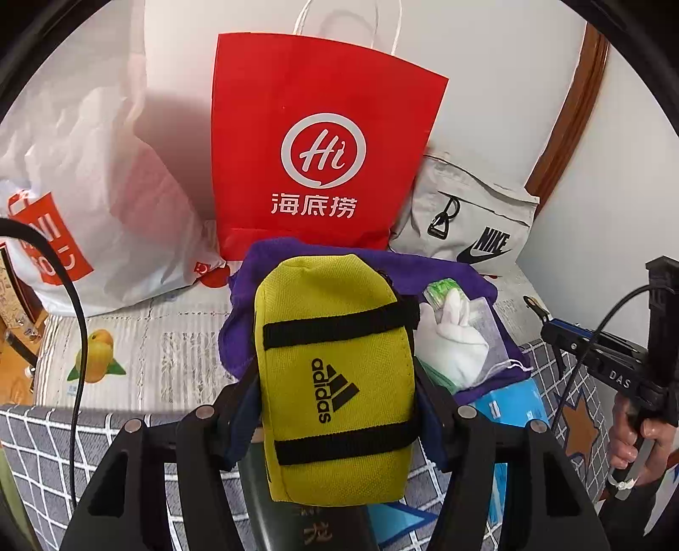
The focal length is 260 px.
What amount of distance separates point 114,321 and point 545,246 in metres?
0.916

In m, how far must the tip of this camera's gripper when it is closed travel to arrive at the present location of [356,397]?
0.041

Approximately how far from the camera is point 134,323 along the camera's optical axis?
229 mm

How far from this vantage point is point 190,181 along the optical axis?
1.079 ft

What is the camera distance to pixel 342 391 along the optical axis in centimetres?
9.2

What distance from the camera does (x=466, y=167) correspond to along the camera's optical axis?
31.3 centimetres

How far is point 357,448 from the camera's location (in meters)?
0.083

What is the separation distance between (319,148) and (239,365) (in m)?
0.214

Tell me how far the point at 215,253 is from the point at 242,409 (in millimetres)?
286

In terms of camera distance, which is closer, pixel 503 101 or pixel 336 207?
pixel 336 207

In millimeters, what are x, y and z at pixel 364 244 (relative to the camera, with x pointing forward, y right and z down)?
(342, 39, -66)

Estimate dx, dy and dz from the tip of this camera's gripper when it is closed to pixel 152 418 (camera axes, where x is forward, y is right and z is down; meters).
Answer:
(0.032, -0.156, 0.072)

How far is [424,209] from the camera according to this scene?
13.55 inches

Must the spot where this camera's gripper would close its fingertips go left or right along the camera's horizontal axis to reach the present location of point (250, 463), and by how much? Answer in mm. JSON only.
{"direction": "left", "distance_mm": 54}

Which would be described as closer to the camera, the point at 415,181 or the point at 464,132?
the point at 415,181

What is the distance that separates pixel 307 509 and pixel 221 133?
1.017ft

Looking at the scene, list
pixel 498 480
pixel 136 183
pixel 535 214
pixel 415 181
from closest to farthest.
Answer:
pixel 136 183, pixel 498 480, pixel 415 181, pixel 535 214

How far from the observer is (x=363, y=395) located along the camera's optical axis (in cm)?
9.1

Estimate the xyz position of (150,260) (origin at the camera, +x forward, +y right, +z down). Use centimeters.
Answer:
(20.7, -18.1, -3.4)

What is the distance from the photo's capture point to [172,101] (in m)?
0.226

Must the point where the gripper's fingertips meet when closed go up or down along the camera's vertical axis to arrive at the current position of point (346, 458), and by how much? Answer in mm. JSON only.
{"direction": "down", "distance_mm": 26}

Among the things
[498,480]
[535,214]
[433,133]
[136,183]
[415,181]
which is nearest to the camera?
[136,183]

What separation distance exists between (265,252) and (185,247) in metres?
0.096

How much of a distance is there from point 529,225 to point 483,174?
178 millimetres

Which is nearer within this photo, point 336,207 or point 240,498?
point 240,498

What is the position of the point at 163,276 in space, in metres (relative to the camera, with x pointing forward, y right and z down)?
(0.231, -0.181, -0.019)

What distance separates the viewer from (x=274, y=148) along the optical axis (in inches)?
8.64
